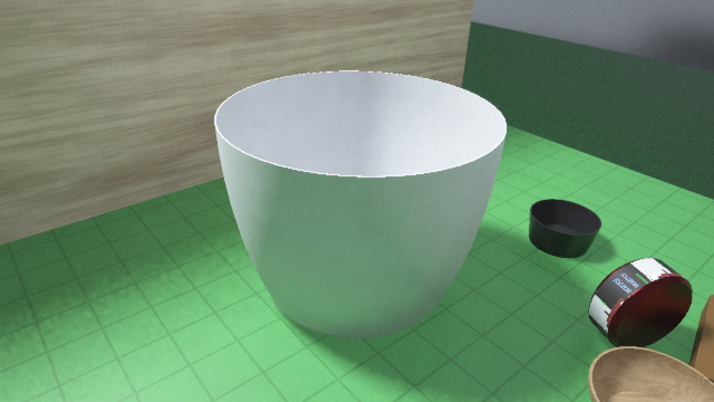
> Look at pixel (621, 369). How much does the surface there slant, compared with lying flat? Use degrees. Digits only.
56
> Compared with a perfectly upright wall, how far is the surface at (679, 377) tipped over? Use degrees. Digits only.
25
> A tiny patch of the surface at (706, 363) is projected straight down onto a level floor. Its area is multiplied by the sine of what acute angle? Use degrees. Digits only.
90
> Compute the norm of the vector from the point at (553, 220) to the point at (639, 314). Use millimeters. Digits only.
219
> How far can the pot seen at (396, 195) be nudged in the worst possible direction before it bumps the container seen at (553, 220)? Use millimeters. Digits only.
107
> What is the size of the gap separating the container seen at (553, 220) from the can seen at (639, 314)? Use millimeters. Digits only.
97
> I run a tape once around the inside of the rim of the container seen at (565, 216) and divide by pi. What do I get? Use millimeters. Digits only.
78
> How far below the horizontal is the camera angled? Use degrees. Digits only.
31
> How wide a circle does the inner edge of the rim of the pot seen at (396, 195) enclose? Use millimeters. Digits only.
257
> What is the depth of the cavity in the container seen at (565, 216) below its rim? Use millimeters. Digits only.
34
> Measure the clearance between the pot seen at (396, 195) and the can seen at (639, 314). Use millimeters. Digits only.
116
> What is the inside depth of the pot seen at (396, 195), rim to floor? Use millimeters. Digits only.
181
